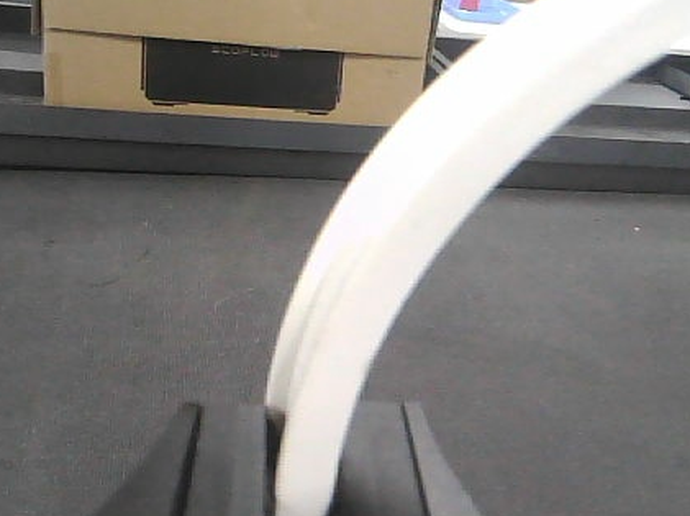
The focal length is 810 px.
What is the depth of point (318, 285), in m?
0.099
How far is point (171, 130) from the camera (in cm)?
95.5
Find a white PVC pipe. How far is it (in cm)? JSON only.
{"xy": [607, 23], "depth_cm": 8.6}
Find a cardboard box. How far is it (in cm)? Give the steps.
Pixel: (210, 20)
Endpoints: (38, 6), (426, 37)
Size in pixels = sqrt((426 - 38)**2 + (37 - 6)**2) = 389 px
Real size ~ 45.3 cm
Distance = focal length * real size / size in pixels = 810 * 45.3 / 389 = 94.3 cm
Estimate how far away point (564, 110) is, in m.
0.089
